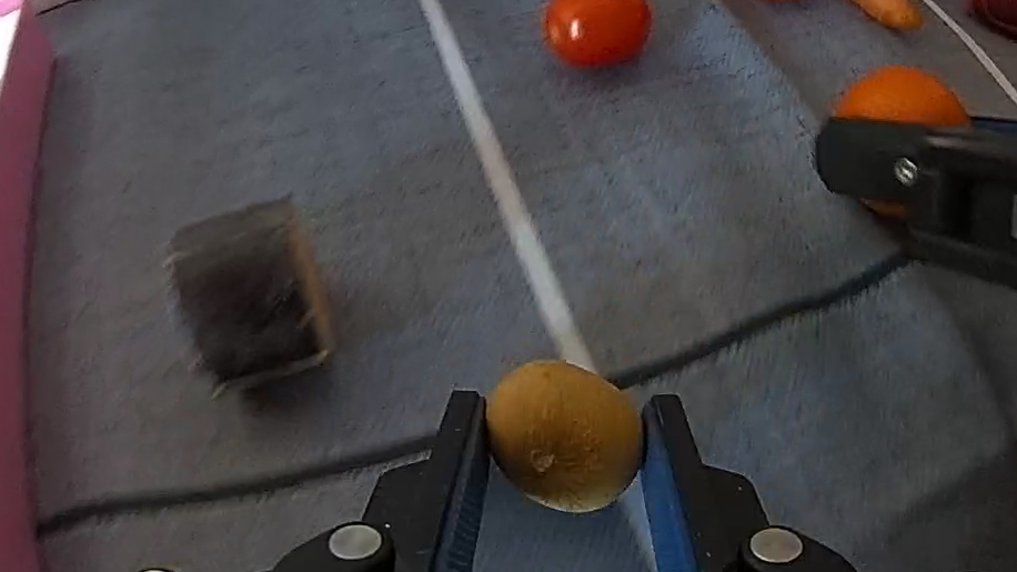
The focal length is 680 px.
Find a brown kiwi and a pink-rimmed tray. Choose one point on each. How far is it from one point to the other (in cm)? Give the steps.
Brown kiwi: at (564, 449), depth ≈ 10.5 cm
Pink-rimmed tray: at (7, 238), depth ≈ 13.2 cm
Offset across the image ≈ 14.6 cm
Depth offset = 13.2 − 10.5 = 2.7 cm
Total distance = √(offset across the image² + depth offset²) = √(14.6² + 2.7²) = 14.8 cm
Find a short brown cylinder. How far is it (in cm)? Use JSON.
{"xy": [251, 288], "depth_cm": 11.3}
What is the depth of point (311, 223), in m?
0.159
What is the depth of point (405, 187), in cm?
16.8
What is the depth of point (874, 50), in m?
0.218
